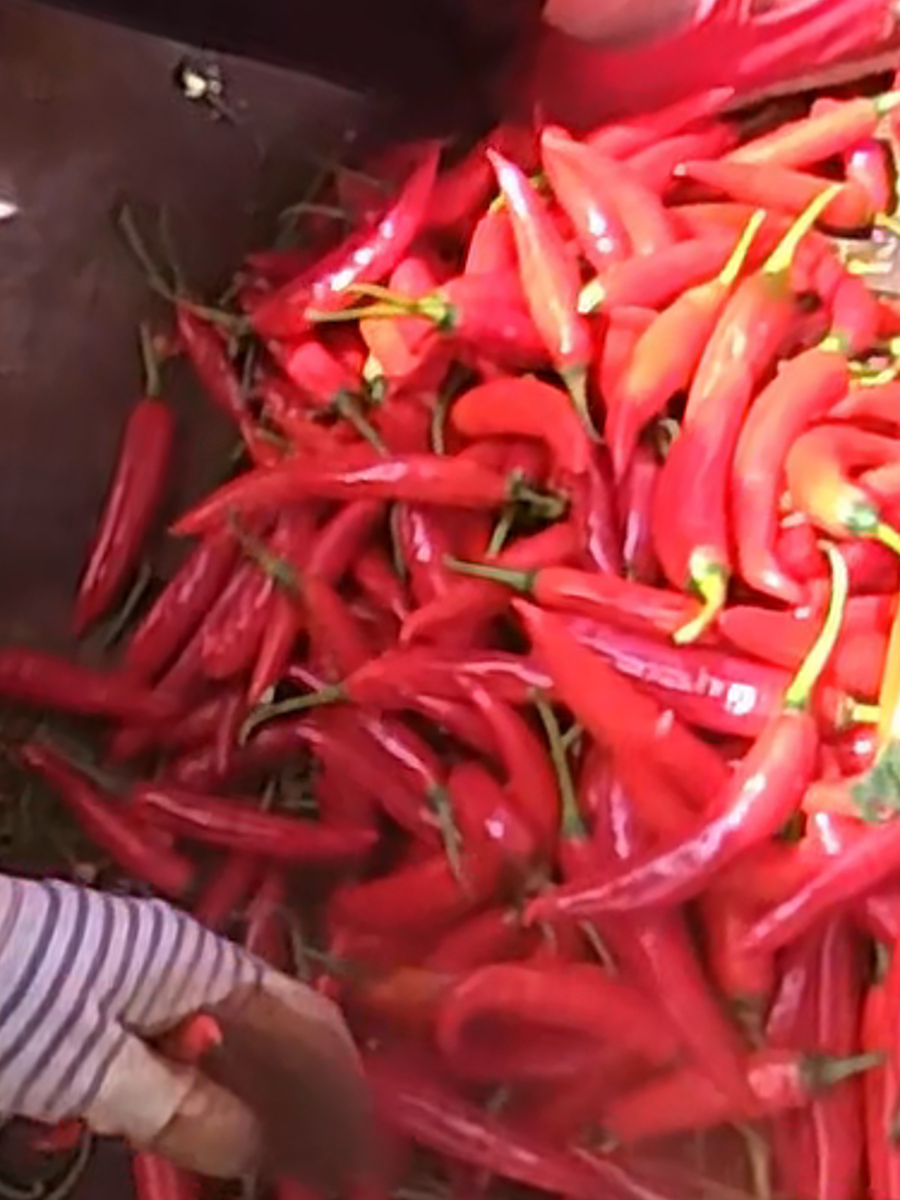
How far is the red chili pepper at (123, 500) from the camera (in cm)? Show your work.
Endpoints: (159, 336), (80, 632)
Physical size ≈ 11.9 cm
Size in the image = √((159 - 80)² + (632 - 336)²) = 306 px
Focal length ≈ 1610 px
Depth = focal length × physical size / size in the image = 1610 × 11.9 / 306 = 62.6 cm
